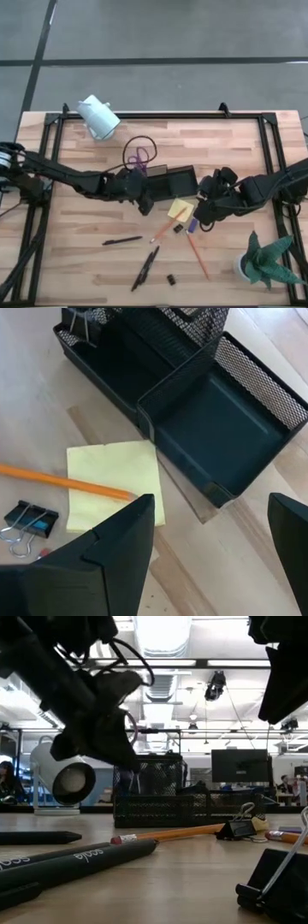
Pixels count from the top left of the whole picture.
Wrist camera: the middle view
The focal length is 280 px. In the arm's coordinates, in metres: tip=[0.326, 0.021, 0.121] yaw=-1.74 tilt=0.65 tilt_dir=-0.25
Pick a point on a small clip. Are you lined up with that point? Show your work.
Small clip: at (26, 521)
Going straight down, the gripper lands at: (193, 527)
Error right in the picture ≈ -0.129 m
Error up in the picture ≈ 0.002 m
Picture right, in the arm's axes = (cos(yaw), sin(yaw)) = (cos(-1.74), sin(-1.74)) = (-0.168, -0.986)
Picture up, in the arm's axes = (-sin(yaw), cos(yaw)) = (0.986, -0.168)
Move = error right × picture right + error up × picture up = -0.129 × (-0.168, -0.986) + 0.002 × (0.986, -0.168) = (0.024, 0.127) m
Target = tip + move = (0.326, 0.021) + (0.024, 0.127) = (0.350, 0.148) m
Distance to move = √(0.024² + 0.127²) = 0.129 m
Lined up (within 0.02 m)? 0.129 ≥ 0.02, so no
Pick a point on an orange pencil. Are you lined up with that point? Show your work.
Orange pencil: at (31, 472)
Going straight down, the gripper lands at: (193, 527)
Error right in the picture ≈ -0.135 m
Error up in the picture ≈ 0.042 m
Picture right, in the arm's axes = (cos(yaw), sin(yaw)) = (cos(-1.74), sin(-1.74)) = (-0.168, -0.986)
Picture up, in the arm's axes = (-sin(yaw), cos(yaw)) = (0.986, -0.168)
Move = error right × picture right + error up × picture up = -0.135 × (-0.168, -0.986) + 0.042 × (0.986, -0.168) = (0.064, 0.126) m
Target = tip + move = (0.326, 0.021) + (0.064, 0.126) = (0.390, 0.147) m
Distance to move = √(0.064² + 0.126²) = 0.141 m
Lined up (within 0.02 m)? 0.141 ≥ 0.02, so no
